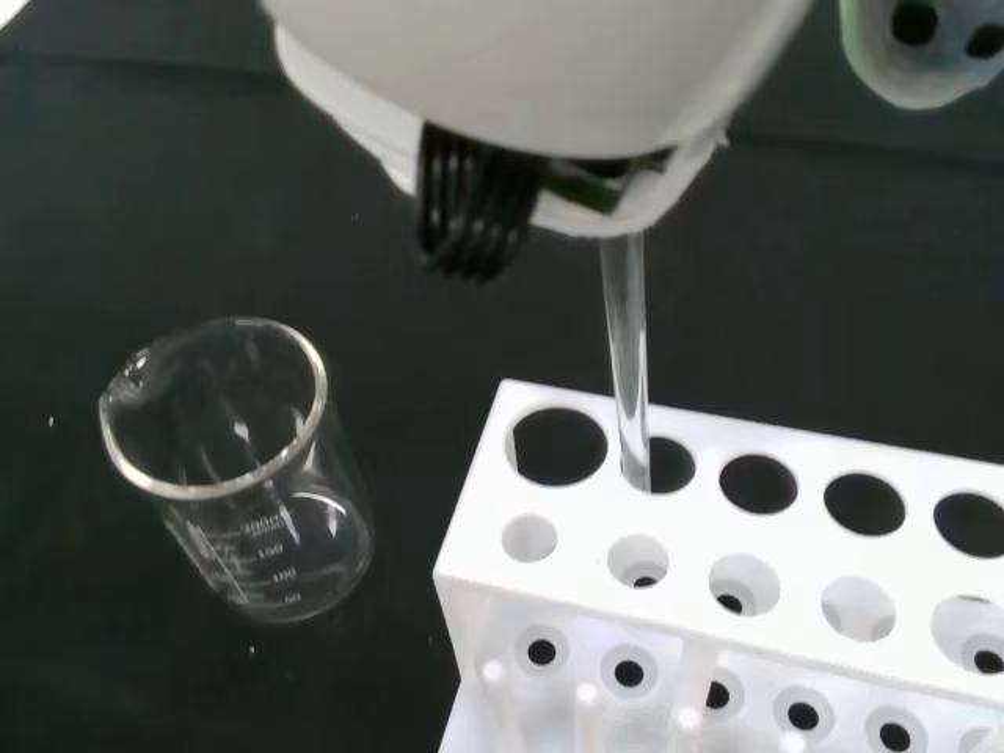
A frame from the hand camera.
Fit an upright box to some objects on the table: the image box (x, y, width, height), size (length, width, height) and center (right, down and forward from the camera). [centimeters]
- clear glass beaker: [99, 318, 274, 305], [6.8, 6.5, 9.6], [-8.5, 3.7, 33.3] cm

